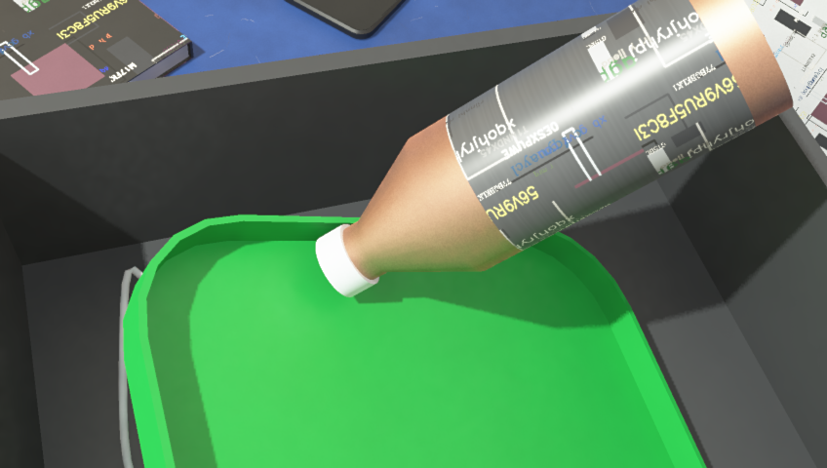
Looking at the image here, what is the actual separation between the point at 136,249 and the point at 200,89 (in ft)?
0.411

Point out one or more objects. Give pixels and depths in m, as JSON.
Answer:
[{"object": "bottle", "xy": [564, 140], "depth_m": 0.335}]

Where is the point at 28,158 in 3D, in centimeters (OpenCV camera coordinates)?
(-17.8, -3.5, 41.7)

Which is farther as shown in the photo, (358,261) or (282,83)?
(282,83)

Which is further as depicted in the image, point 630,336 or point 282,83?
point 630,336

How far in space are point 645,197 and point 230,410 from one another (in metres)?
0.320

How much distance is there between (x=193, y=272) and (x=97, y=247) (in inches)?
5.80

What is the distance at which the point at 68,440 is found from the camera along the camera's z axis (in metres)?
0.436

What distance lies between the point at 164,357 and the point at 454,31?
0.363m

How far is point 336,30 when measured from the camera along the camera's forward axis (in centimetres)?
61.3

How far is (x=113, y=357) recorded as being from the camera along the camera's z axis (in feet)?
1.514

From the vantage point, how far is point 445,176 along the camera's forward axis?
351mm

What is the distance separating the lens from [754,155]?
0.476 meters

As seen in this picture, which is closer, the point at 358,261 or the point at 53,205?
the point at 358,261

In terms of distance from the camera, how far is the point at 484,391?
0.418 metres

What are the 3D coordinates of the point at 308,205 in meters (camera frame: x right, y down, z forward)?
(-0.061, -0.017, 0.521)

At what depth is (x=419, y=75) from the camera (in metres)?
0.455

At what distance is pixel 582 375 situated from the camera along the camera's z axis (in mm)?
460
